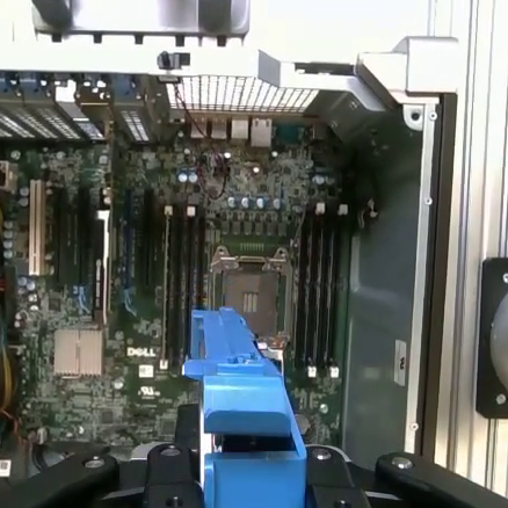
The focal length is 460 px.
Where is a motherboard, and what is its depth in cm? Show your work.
Position in the image: (125, 237)
Edges: (10, 291), (344, 285)
Apparent span = sqrt((344 - 10)**2 + (291 - 285)**2) = 334 px
True span ~ 31.1 cm
Depth = focal length * true span / apparent span = 460 * 31.1 / 334 = 42.8 cm
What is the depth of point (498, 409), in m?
0.45
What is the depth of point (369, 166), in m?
0.38
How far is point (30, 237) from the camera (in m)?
0.41
